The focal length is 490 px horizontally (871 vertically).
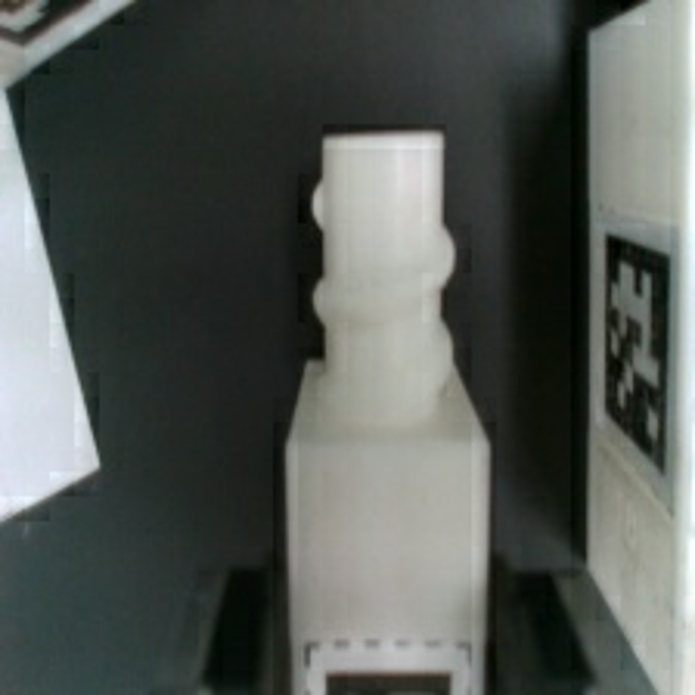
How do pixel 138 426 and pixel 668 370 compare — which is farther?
pixel 138 426

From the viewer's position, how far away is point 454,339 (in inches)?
4.07

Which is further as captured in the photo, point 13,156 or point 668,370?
point 13,156

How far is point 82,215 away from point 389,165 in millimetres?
68

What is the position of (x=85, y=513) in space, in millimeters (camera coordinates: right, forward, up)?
(-59, 108, -21)

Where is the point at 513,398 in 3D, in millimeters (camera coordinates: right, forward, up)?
(34, 105, -7)

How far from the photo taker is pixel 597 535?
102mm

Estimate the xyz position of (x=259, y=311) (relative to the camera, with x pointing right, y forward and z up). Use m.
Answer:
(-0.020, 0.103, 0.004)

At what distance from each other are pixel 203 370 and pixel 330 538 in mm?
47

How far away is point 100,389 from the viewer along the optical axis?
0.10 m

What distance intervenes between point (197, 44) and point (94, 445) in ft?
0.17

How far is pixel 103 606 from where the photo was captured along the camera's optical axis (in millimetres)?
111

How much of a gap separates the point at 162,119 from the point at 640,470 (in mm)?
96

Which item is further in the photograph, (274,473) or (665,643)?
(274,473)

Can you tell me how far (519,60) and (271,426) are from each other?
0.07 metres

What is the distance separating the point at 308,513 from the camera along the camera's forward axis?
2.71 inches

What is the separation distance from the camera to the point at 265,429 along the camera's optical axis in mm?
106

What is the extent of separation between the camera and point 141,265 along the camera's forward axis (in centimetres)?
10.2

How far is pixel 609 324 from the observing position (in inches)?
3.65

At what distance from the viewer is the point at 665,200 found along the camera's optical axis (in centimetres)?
7.4

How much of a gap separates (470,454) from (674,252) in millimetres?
36
